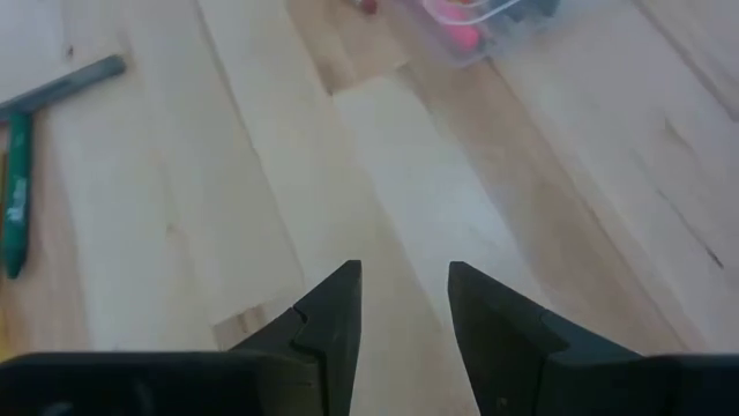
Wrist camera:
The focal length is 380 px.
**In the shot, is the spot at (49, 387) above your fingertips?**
no

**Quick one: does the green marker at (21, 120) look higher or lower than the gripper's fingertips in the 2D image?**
higher

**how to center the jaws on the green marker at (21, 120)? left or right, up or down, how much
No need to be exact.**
left: 8in / up: 1in

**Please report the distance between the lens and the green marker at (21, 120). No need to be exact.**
about 8in

